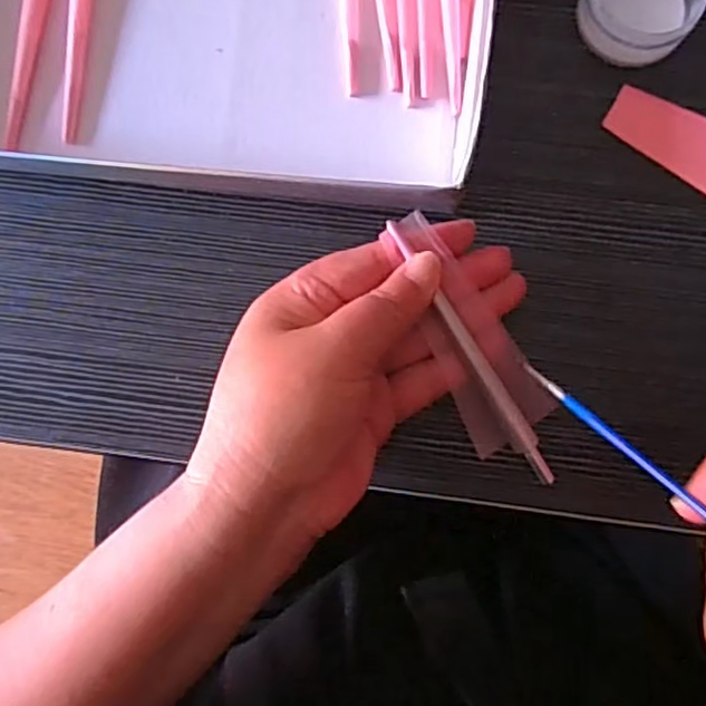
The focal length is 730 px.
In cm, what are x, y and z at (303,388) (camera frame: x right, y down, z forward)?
(-1.7, 1.1, 25.2)

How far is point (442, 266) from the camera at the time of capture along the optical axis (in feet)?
0.98

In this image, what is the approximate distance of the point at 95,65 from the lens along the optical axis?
0.34 m

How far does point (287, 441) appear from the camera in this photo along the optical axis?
25.1cm

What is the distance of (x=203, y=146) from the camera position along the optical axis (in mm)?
334

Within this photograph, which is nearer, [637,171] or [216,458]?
[216,458]

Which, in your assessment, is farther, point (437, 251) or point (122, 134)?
point (122, 134)

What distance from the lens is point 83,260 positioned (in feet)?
1.12

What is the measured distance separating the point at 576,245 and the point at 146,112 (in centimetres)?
21.0

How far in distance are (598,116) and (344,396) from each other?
0.18 m

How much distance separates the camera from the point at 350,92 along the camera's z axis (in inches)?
13.10

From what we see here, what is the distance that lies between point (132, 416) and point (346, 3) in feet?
0.71

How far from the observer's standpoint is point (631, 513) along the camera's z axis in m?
0.31

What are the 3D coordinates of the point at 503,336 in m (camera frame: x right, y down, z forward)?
(0.064, -0.008, 0.313)

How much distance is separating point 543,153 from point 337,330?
14.4 centimetres

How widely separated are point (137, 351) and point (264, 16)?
170 millimetres

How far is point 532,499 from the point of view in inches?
12.64

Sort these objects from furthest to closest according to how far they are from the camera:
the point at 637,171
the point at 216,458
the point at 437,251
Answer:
the point at 637,171 > the point at 437,251 > the point at 216,458

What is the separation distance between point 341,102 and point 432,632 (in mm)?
244

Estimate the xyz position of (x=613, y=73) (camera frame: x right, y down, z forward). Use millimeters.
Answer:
(121, -131, 330)

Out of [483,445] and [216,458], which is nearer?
[216,458]

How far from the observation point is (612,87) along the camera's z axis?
33.0cm

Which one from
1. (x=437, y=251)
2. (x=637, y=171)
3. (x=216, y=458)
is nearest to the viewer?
(x=216, y=458)
